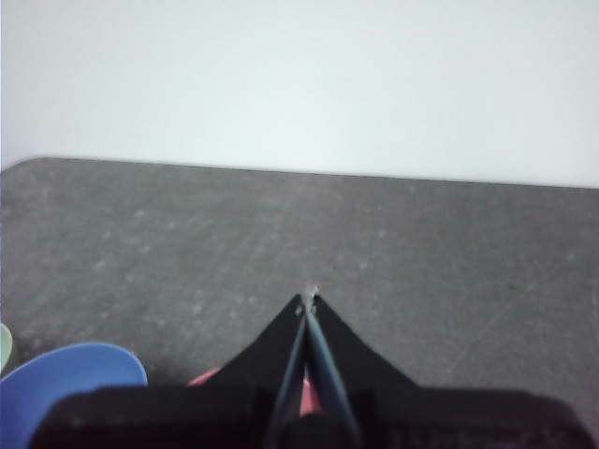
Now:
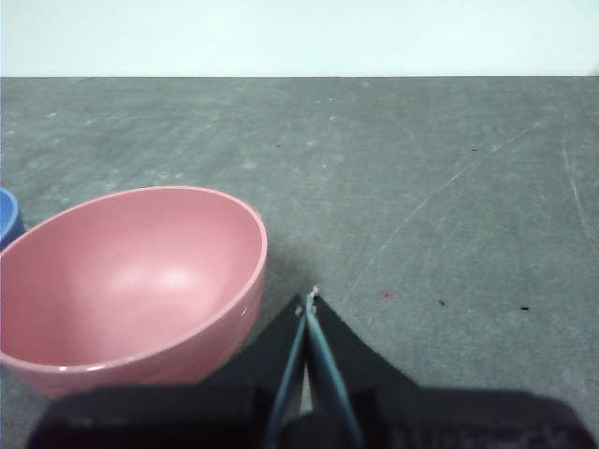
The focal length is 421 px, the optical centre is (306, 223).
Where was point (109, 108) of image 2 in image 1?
[188, 209]
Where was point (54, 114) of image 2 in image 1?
[142, 213]
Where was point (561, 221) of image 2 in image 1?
[582, 386]
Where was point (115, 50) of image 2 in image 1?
[190, 143]
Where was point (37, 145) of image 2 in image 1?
[132, 252]
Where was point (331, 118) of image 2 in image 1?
[381, 233]
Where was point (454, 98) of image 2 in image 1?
[494, 214]
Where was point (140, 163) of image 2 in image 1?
[219, 281]
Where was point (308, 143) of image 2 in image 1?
[360, 266]
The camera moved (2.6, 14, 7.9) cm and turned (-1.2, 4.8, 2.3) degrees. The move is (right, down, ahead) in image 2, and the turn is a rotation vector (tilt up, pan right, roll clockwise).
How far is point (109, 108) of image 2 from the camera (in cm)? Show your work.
In image 1: (188, 209)
Lens distortion: small
Corrected for the turn = (188, 209) rotated by (1.2, -4.8, -2.3) degrees = (148, 205)
Shift in y = 205 - 108 = 97 px
Pixels from centre = 205 - 223 = -18 px
Depth = (focal length × move down - pixels from centre × move ahead) / shift = (421 × 14 - (-18) × 7.9) / 97 = (5894 - (-142.2)) / 97 = 6036.2 / 97 = 62.2 cm
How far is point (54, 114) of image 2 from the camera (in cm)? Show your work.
In image 1: (142, 213)
Lens distortion: small
Corrected for the turn = (142, 213) rotated by (1.2, -4.8, -2.3) degrees = (99, 211)
Shift in y = 211 - 114 = 97 px
Pixels from centre = 211 - 223 = -12 px
Depth = (focal length × move down - pixels from centre × move ahead) / shift = (421 × 14 - (-12) × 7.9) / 97 = (5894 - (-94.8)) / 97 = 5988.8 / 97 = 61.7 cm
